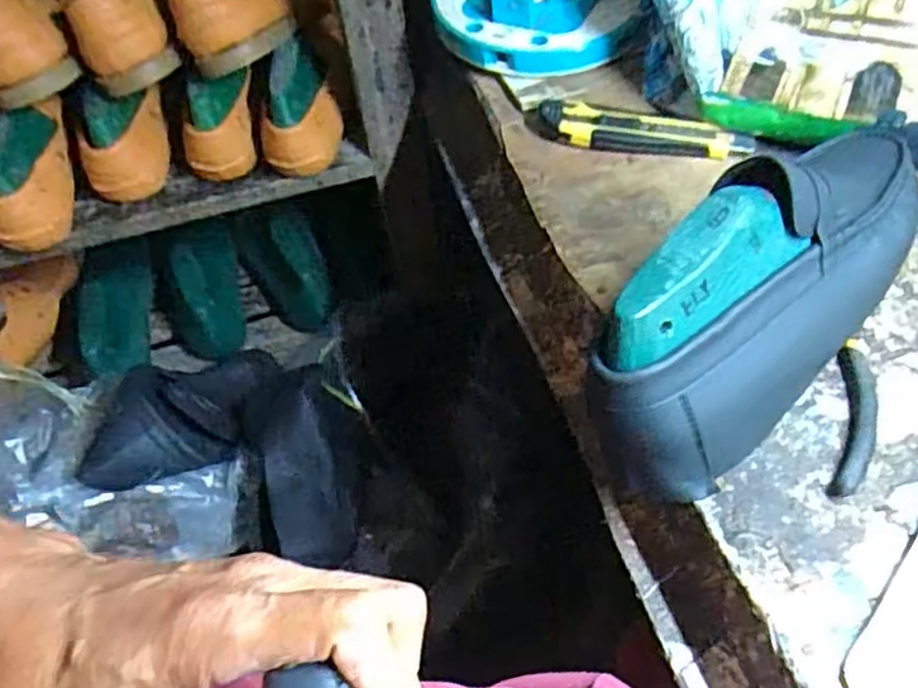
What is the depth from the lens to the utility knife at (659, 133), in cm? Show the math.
Edges: (536, 113), (755, 152)
Physical size across the line of sight: about 16.5 cm
Size in pixels = sqrt((755 - 536)^2 + (152 - 113)^2) = 222 px
Focal length: about 760 px
Distance from the camera = focal length * physical size / size in pixels = 760 * 16.5 / 222 = 56.5 cm
